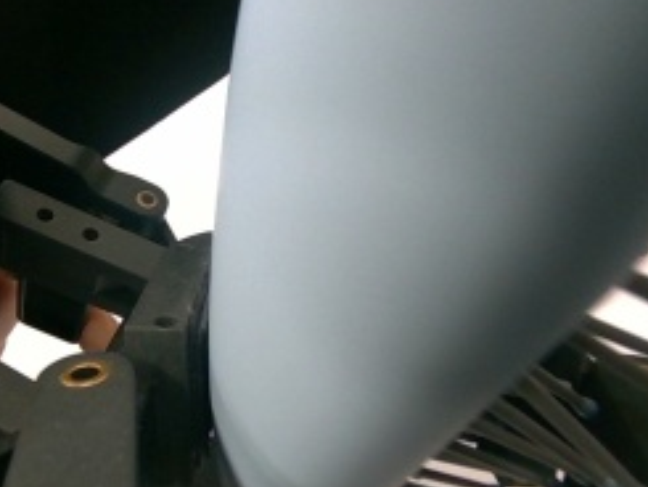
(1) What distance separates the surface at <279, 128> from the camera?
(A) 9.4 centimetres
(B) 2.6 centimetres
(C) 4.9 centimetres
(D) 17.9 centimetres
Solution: (C) 4.9 centimetres
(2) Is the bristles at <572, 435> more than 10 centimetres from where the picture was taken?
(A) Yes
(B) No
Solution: (B) No
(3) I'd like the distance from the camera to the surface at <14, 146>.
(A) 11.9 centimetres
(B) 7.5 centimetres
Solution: (A) 11.9 centimetres
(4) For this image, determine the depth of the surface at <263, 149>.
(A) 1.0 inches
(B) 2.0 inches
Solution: (B) 2.0 inches
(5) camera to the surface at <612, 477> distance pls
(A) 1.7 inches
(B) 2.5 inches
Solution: (B) 2.5 inches
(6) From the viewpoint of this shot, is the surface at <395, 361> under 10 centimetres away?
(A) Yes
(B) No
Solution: (A) Yes
